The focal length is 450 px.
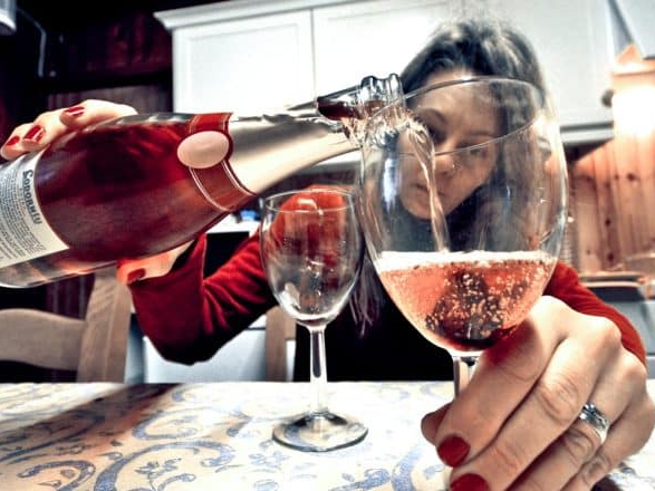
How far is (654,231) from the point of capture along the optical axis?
5.94 feet

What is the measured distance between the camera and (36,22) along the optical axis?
2248 millimetres

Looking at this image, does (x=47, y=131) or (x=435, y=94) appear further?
(x=47, y=131)

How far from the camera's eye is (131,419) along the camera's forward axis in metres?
0.38

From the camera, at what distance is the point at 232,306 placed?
779 millimetres

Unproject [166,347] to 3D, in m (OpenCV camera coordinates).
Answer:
(-0.25, 0.16, 0.69)

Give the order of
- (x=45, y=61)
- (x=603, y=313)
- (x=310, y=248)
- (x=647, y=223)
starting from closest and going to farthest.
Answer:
(x=310, y=248)
(x=603, y=313)
(x=647, y=223)
(x=45, y=61)

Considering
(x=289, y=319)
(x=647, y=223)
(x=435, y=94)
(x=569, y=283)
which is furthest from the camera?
(x=647, y=223)

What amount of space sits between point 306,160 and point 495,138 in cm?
25

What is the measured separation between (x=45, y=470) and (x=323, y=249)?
0.79ft

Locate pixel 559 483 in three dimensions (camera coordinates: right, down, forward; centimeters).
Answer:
(11, 11, 22)

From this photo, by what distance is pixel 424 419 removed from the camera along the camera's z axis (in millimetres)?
242

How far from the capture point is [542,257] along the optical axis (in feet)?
0.70

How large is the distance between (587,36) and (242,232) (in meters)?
1.46

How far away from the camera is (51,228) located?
1.22 ft

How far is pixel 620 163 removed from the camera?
185cm

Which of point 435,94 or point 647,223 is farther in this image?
point 647,223

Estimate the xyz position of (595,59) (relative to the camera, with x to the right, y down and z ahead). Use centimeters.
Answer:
(98, -68, 167)

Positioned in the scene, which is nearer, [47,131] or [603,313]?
[47,131]

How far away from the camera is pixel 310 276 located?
370 millimetres

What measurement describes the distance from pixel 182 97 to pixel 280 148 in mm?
1701

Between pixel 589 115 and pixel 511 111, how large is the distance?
1721 mm

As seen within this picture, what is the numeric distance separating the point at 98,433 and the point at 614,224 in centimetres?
202
